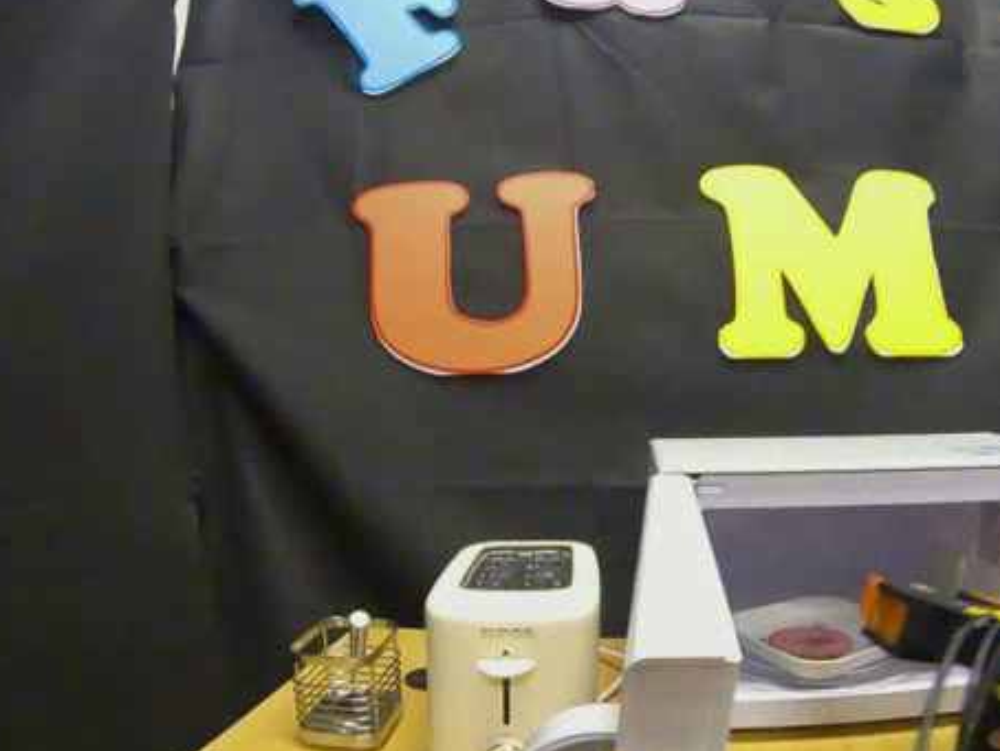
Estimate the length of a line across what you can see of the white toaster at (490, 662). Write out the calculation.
Real span ≈ 11.6 cm
Edges: (428, 662), (598, 662)
Span in pixels = 598 - 428 = 170 px
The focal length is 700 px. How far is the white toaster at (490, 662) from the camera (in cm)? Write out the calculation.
Distance = focal length * real span / span in pixels = 700 * 11.6 / 170 = 47.8 cm
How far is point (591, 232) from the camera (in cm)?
85.2
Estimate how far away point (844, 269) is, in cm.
77.5
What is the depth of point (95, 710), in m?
0.83
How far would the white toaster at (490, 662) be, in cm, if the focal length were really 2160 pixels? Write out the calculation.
Distance = focal length * real span / span in pixels = 2160 * 11.6 / 170 = 147.4 cm
